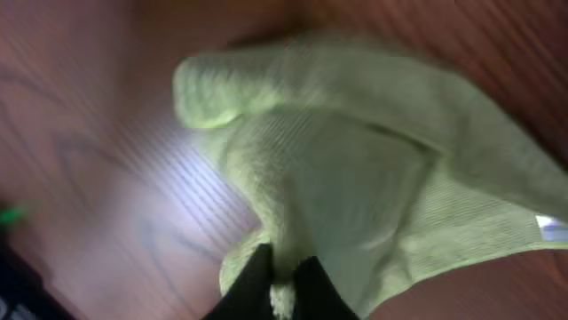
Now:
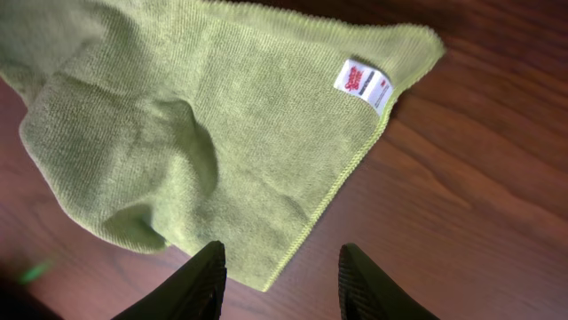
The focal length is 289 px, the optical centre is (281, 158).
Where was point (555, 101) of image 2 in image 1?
out of view
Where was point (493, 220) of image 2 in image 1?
out of view
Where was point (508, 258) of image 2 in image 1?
out of view
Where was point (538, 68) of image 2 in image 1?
out of view
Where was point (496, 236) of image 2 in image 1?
out of view
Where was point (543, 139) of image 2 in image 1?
out of view
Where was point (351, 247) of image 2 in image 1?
on the gripper
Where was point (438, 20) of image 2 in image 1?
out of view
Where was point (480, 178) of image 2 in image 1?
out of view
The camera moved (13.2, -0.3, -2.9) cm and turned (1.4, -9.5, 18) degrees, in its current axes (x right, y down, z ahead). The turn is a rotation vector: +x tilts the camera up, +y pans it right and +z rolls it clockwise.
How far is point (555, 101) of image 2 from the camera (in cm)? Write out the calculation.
In image 1: out of view, so can't triangulate
Depth ≈ 16.3 cm
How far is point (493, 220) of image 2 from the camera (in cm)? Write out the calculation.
In image 1: out of view, so can't triangulate
Depth ≈ 19.1 cm
